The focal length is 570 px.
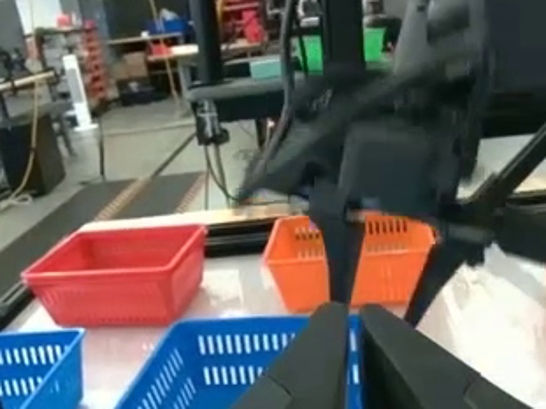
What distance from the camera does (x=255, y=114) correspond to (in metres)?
1.049

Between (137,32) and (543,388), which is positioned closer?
(543,388)

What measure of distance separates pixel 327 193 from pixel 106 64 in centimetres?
414.7

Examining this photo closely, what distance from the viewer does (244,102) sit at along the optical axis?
1.040 meters

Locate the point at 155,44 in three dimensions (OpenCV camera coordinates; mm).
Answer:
(-842, -1147, 4182)

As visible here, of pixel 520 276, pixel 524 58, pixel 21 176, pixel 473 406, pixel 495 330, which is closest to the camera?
pixel 473 406

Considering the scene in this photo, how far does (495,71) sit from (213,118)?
2.922 ft

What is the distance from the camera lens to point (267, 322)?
0.409 metres

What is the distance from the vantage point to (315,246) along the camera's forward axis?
59.6 centimetres

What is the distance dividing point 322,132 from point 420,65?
0.064 metres

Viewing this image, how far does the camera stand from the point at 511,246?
29.1 cm

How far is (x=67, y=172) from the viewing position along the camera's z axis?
390.8 centimetres

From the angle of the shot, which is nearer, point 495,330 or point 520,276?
point 495,330

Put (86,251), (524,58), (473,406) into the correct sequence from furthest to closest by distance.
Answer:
(86,251) > (524,58) > (473,406)

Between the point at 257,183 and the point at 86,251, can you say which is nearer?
the point at 257,183

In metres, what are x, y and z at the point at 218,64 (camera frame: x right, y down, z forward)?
(-0.100, -0.262, 1.081)

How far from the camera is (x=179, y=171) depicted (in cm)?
363.4

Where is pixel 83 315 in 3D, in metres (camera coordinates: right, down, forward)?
(-0.178, 0.105, 0.540)

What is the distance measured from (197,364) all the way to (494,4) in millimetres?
314

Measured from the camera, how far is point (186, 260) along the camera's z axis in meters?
0.549

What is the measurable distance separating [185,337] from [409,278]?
199 millimetres

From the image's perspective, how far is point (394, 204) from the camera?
0.910 feet
